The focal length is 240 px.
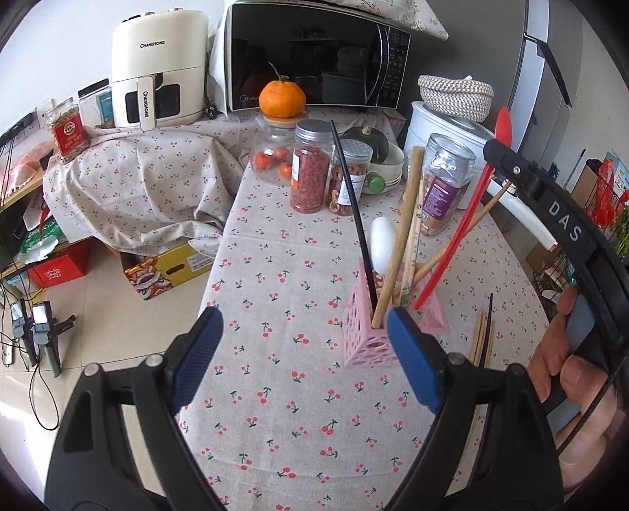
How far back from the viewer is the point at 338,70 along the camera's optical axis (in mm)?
441

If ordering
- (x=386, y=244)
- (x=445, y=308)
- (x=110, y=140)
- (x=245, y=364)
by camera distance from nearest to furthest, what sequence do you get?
(x=386, y=244)
(x=245, y=364)
(x=445, y=308)
(x=110, y=140)

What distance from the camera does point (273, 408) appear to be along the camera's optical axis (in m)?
0.200

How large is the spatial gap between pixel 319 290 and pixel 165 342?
0.473 meters

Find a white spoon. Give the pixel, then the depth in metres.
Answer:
(382, 243), 0.203 metres

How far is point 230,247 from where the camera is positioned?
1.107 ft

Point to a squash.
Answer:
(376, 156)

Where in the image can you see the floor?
(99, 315)

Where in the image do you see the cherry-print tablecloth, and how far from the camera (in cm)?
[276,393], 21.2 cm

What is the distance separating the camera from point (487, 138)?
1.176ft

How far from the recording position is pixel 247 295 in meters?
0.291

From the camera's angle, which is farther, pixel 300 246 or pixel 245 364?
pixel 300 246

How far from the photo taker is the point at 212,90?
17.85 inches

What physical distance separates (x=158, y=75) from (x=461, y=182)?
598mm

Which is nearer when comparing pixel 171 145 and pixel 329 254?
pixel 329 254

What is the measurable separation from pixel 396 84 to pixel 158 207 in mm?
672

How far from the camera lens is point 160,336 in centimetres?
52.3

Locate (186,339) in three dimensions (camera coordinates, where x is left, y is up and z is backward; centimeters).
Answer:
(4.5, -3.6, -8.1)

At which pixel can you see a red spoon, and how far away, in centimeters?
[467, 221], 15.4 centimeters

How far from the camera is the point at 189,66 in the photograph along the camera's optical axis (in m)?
0.365

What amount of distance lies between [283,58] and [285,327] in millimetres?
488

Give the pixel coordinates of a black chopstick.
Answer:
(352, 196)

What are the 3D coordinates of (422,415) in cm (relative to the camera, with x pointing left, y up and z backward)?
(-13.0, -18.5, -19.3)
